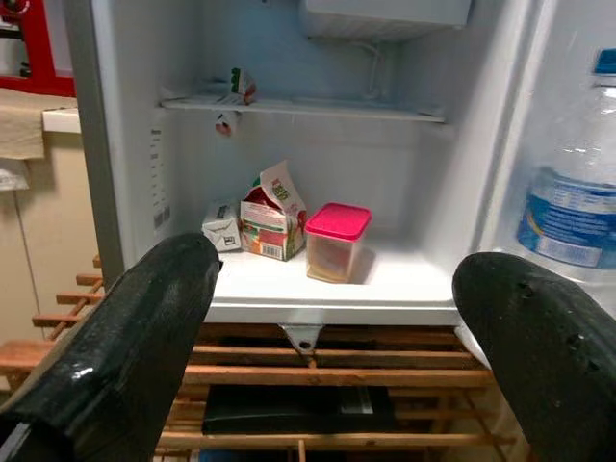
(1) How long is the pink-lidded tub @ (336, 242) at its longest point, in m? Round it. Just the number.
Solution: 0.10
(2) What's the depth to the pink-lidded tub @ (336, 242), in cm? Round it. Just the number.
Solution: 44
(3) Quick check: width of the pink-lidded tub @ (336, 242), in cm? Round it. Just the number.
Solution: 6
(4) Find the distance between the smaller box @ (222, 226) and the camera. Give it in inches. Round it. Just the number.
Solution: 19
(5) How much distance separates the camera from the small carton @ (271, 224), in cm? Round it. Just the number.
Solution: 48
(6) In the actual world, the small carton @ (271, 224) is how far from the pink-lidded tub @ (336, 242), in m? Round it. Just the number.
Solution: 0.09
